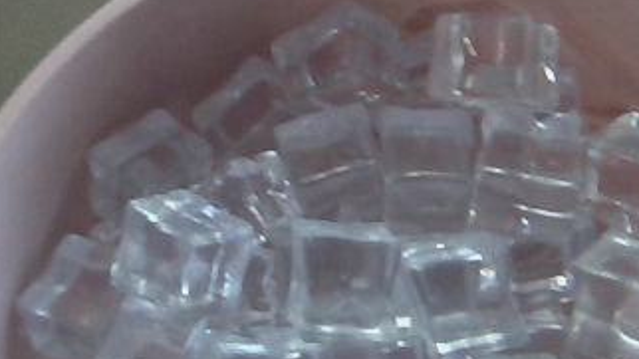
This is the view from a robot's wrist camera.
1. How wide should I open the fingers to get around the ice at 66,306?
~21mm
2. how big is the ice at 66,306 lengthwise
~29mm
